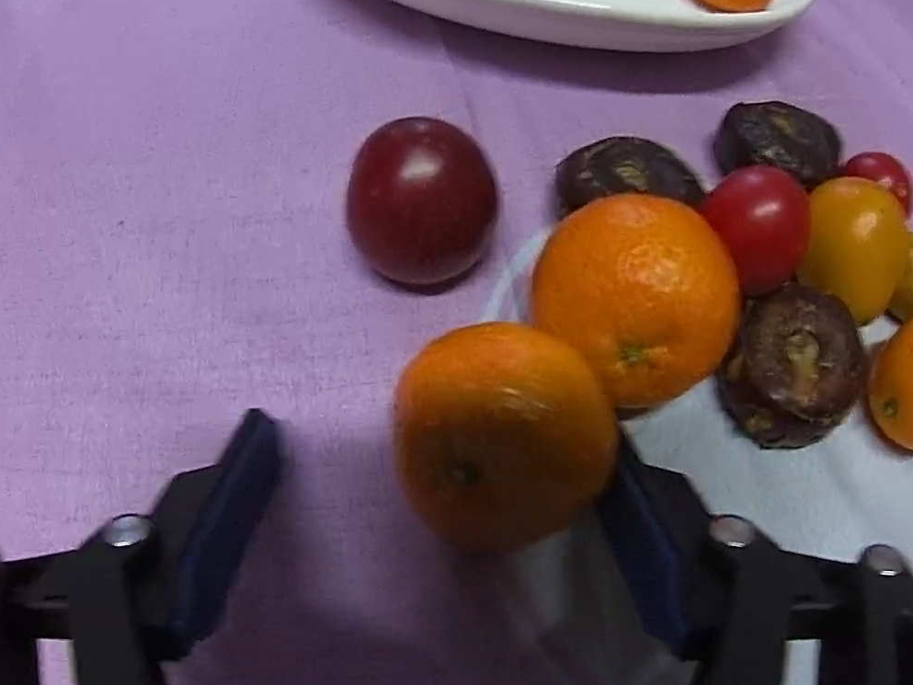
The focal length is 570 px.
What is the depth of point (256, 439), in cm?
10.5
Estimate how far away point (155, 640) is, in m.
0.057
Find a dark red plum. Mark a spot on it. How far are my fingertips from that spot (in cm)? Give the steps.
Where the fingertips would meet: pixel (426, 426), depth ≈ 13.1 cm
Dark red plum: pixel (420, 212), depth ≈ 12.1 cm
Forward = object depth - fingertip depth = 12.1 - 13.1 = -1.0 cm
Right of the fingertips ≈ -0.1 cm
Down from the fingertips ≈ -4.9 cm
Total distance = √(forward² + right² + down²) = √((-1.0)² + (-0.1)² + (-4.9)²) = 5.0 cm
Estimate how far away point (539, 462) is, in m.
0.087
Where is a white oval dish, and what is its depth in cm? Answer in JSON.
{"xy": [555, 10], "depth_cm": 15.2}
